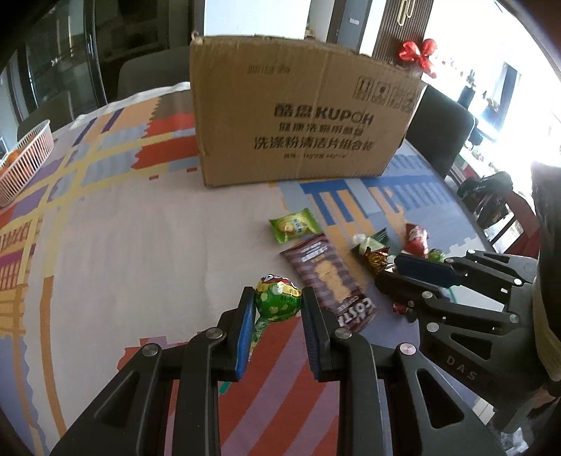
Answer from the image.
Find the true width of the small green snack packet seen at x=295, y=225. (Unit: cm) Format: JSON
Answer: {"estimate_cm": 2.1}
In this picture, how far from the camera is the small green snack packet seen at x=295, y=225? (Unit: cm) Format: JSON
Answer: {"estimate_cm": 18.8}
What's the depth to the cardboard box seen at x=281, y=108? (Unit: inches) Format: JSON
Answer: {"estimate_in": 6.2}
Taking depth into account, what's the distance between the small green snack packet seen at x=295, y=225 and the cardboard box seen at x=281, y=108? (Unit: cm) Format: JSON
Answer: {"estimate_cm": 10.3}
